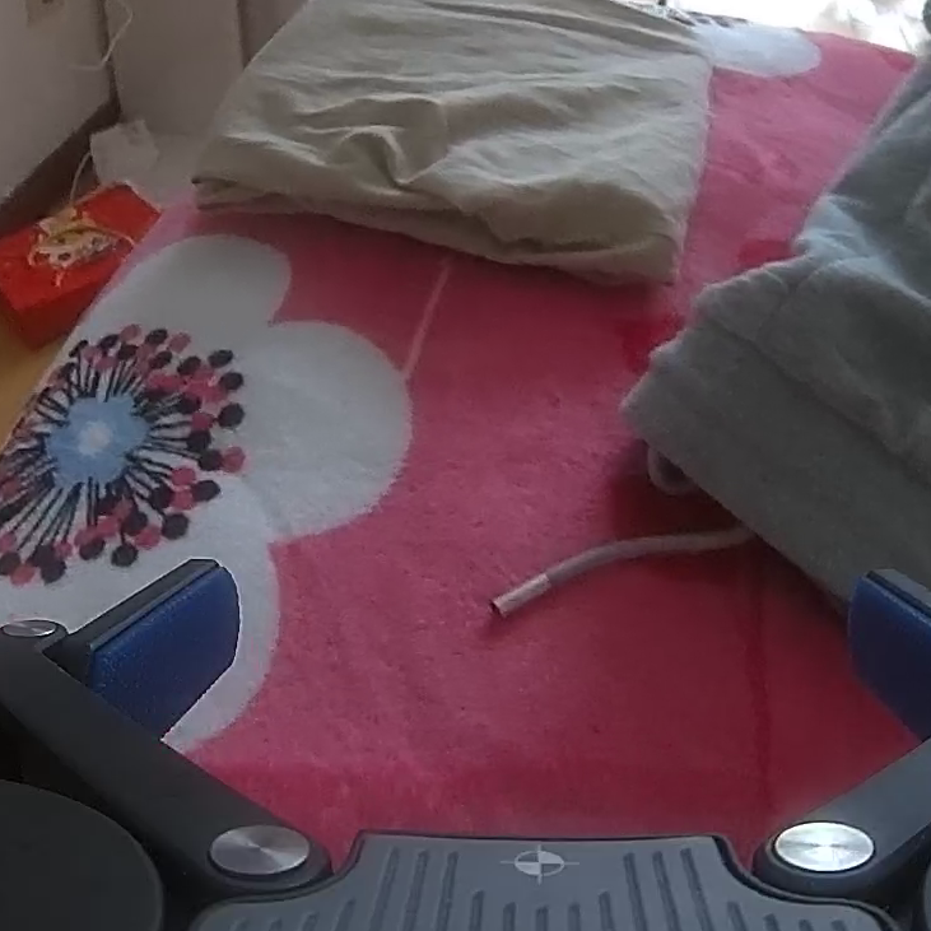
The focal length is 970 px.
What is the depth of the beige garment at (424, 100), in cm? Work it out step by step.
Physical span ≈ 20.4 cm
Edge pixels: (249, 67), (703, 154)
Span in pixels = √((703 − 249)² + (154 − 67)²) = 462 px
Depth = focal length × physical span / span in pixels = 970 × 20.4 / 462 = 42.8 cm
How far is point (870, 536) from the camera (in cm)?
26.3
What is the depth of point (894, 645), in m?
0.117
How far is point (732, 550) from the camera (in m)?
0.286
